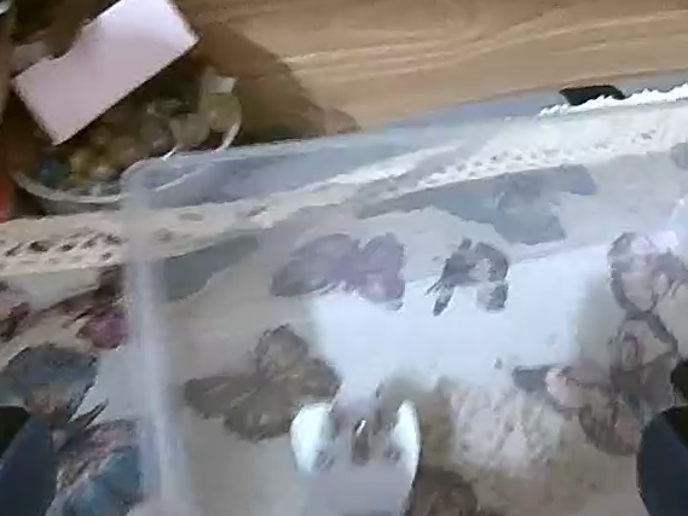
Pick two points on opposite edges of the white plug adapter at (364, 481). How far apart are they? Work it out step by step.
Real size ≈ 3.3 cm
Edges: (303, 488), (416, 476)
Size in pixels = √((416 - 303)² + (488 - 476)²) = 114 px
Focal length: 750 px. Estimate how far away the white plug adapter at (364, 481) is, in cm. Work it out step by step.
Depth = focal length · real size / size in pixels = 750 · 3.3 / 114 = 21.7 cm
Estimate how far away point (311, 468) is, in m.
0.208
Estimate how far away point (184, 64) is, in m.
0.339
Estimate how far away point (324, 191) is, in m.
0.322
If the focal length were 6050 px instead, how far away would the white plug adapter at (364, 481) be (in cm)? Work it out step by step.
Depth = focal length · real size / size in pixels = 6050 · 3.3 / 114 = 175.1 cm
